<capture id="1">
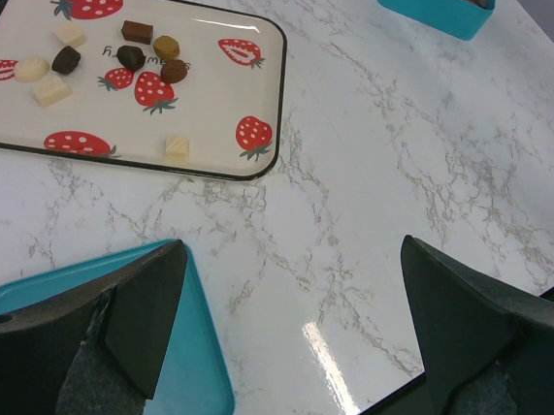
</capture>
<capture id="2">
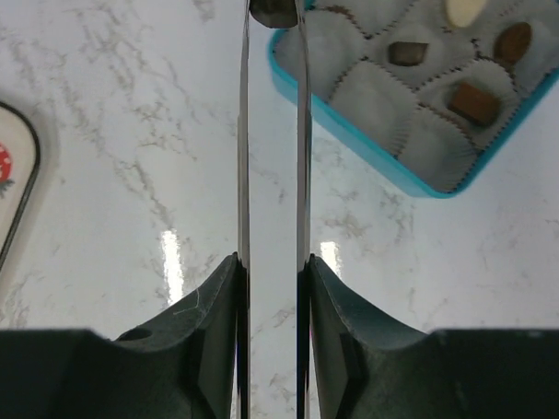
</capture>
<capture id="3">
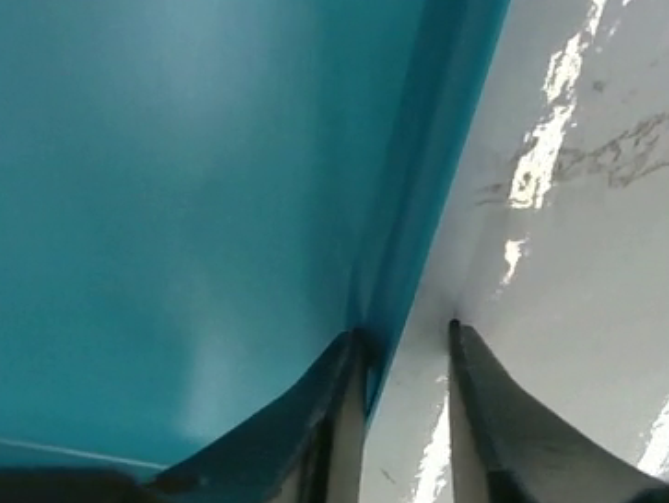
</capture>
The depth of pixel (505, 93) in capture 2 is 11.4 inches.
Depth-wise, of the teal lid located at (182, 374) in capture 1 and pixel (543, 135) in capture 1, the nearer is the teal lid located at (182, 374) in capture 1.
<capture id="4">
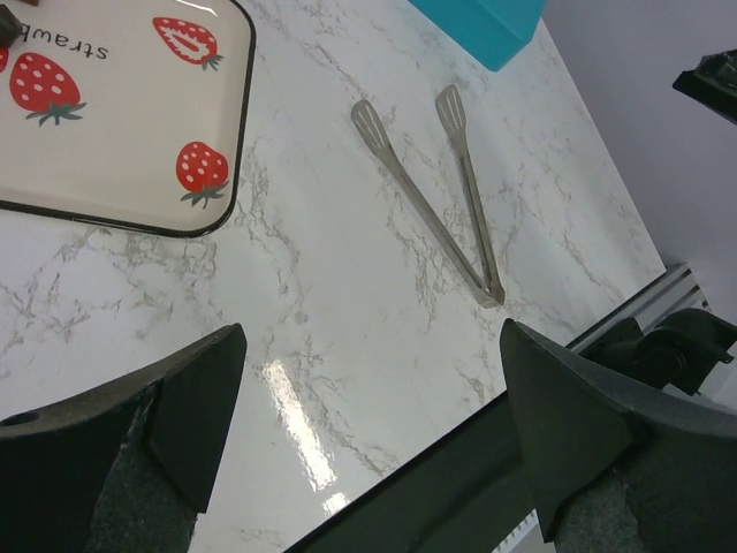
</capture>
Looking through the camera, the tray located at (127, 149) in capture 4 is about 15.0 inches away.
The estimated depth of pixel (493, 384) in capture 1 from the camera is 3.1 inches.
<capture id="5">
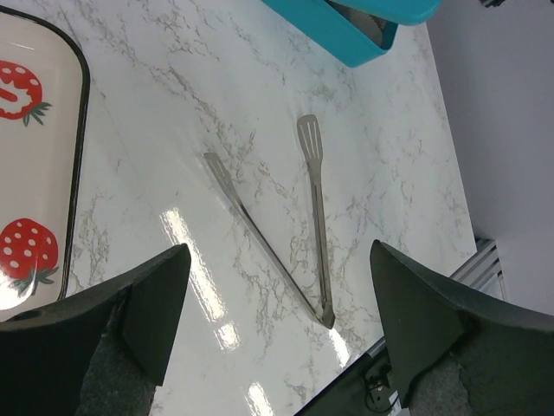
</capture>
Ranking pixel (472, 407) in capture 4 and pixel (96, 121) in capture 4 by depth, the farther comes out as pixel (472, 407) in capture 4.
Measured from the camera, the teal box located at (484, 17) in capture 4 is 22.4 inches away.
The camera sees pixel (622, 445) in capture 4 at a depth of 3.0 inches.
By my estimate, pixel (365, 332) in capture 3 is 5.8 inches from the camera.
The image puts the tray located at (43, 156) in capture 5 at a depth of 11.4 inches.
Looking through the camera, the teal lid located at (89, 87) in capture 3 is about 4.9 inches away.
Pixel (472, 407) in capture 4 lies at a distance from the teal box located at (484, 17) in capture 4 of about 18.8 inches.
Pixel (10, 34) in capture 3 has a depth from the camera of 4.8 inches.
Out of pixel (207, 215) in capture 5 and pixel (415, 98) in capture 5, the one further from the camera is pixel (415, 98) in capture 5.
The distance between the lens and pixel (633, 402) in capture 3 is 6.1 inches.
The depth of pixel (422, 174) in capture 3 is 5.1 inches.
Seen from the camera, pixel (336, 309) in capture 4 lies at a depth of 17.2 inches.
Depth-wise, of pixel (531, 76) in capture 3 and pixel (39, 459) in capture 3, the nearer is pixel (531, 76) in capture 3.
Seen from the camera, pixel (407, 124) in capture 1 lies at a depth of 20.8 inches.
